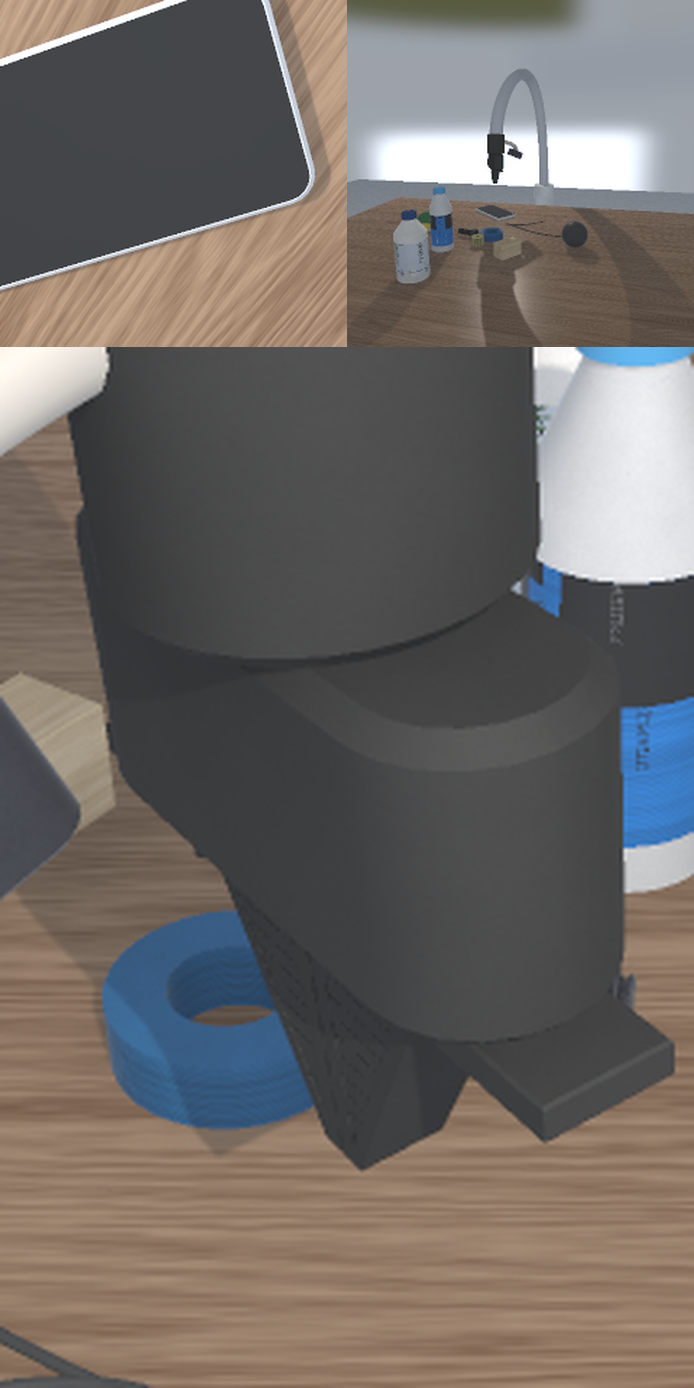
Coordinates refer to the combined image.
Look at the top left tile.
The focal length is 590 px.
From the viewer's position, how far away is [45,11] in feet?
0.654

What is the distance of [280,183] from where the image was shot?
19.9cm

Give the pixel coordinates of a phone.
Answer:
(83, 147)

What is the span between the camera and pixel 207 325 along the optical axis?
22.6cm

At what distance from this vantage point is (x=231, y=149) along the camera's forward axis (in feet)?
0.647

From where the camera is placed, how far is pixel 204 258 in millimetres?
218
